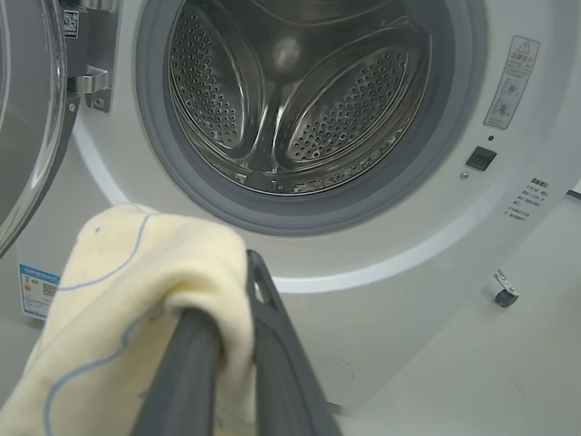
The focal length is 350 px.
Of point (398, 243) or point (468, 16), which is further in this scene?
point (398, 243)

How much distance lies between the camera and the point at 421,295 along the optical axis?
481 mm

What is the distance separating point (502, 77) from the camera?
0.353 metres

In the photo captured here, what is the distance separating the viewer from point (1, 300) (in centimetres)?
48.9

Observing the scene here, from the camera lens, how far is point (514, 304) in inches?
46.17

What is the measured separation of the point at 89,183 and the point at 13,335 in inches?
12.65

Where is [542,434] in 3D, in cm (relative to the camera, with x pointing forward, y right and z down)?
(80.0, 51.9, 44.7)

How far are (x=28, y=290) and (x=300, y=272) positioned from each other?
0.396 m

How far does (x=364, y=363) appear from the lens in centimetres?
55.9

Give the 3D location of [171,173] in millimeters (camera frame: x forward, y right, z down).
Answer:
(388, -135, -50)

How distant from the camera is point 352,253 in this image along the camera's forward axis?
0.464m

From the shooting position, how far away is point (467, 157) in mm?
397

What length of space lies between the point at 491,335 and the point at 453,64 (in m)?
0.877

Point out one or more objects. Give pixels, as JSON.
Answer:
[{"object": "drum", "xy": [291, 90]}, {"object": "clothes", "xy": [119, 305]}]

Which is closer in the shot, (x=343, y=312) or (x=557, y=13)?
(x=557, y=13)

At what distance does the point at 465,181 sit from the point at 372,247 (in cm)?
12.5

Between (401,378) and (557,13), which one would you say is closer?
(557,13)

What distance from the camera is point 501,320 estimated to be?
1078 millimetres
